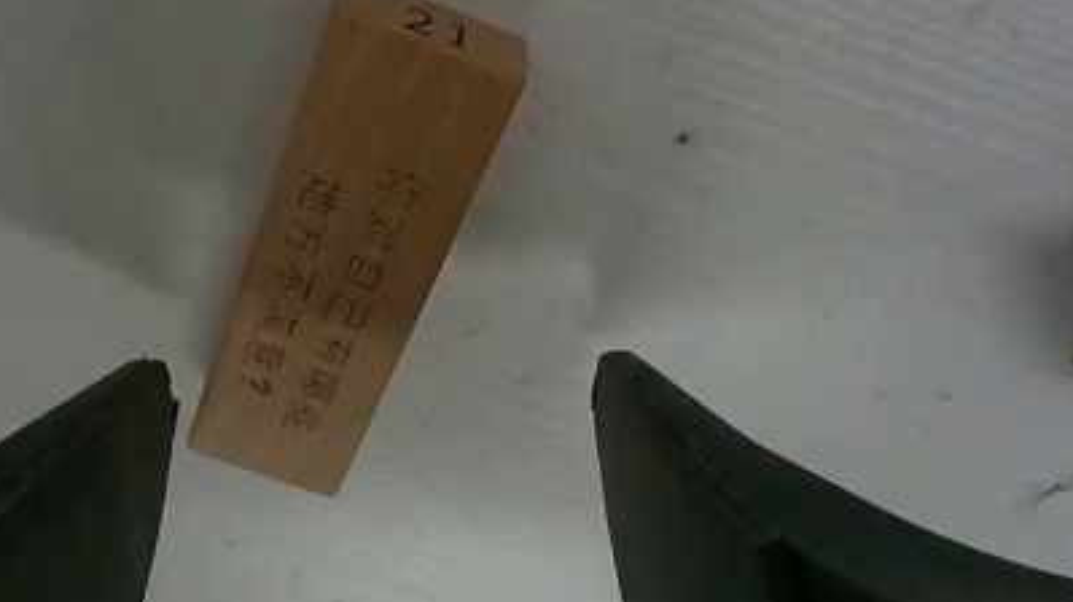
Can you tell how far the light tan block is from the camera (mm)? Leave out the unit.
139
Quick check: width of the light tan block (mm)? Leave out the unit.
24
